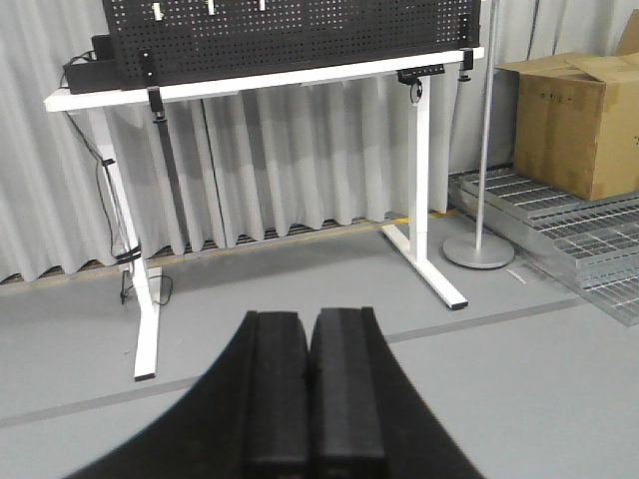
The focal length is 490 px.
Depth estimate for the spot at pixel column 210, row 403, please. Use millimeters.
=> The spot at pixel column 210, row 403 sits about 86 millimeters away.
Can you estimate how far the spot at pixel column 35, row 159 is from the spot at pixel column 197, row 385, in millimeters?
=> About 2109 millimeters.
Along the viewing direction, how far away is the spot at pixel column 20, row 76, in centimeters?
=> 183.5 centimeters or so.
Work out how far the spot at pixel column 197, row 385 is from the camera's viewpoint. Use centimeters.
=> I'd say 9.4 centimeters.
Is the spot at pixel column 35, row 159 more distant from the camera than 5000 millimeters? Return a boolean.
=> False
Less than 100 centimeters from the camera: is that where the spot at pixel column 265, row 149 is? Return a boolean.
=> False
